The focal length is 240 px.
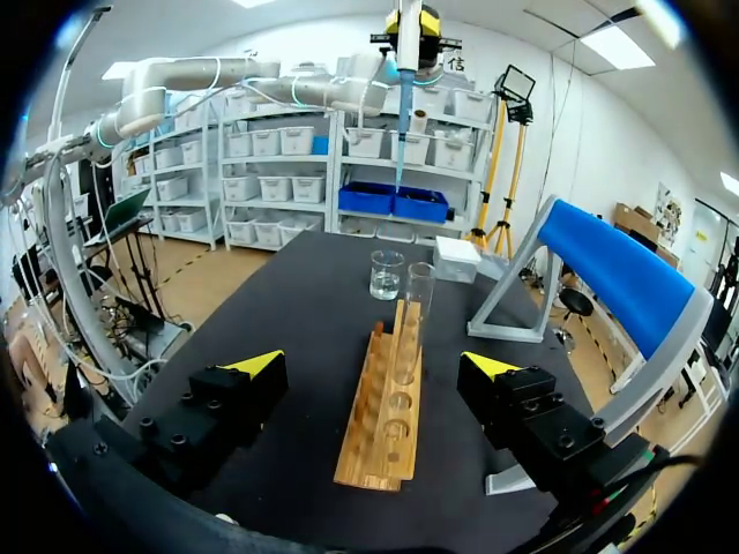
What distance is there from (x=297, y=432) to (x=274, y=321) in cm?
21.3

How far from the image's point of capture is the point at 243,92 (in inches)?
59.10

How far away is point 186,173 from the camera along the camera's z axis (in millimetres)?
2372

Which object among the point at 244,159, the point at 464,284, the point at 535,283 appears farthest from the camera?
the point at 535,283

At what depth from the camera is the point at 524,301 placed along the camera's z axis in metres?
0.518

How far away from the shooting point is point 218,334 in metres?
0.345

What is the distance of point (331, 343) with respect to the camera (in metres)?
0.371

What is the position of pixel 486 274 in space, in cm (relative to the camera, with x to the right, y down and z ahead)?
(27.8, 1.0, 56.0)

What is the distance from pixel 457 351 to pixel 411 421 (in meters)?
0.221

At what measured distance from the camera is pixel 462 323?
43.7cm

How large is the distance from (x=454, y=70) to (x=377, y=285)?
2.352 metres

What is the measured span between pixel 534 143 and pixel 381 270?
2.426m

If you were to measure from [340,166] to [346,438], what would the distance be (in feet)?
6.026

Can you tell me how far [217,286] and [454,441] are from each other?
2.014m

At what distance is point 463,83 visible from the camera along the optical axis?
5.522 feet

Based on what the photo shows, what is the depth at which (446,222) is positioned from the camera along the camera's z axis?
187.1cm

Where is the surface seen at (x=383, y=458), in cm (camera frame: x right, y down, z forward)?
(0.7, 14.7, 14.8)

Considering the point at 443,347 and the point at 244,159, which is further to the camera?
the point at 244,159

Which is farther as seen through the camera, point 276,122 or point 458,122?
point 276,122

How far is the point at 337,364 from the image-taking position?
0.334 meters

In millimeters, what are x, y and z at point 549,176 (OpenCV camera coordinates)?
(1824, -982, 1928)

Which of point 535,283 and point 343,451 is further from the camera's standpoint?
point 535,283

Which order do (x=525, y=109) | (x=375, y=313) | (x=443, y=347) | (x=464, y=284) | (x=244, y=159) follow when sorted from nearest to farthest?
1. (x=443, y=347)
2. (x=375, y=313)
3. (x=464, y=284)
4. (x=525, y=109)
5. (x=244, y=159)
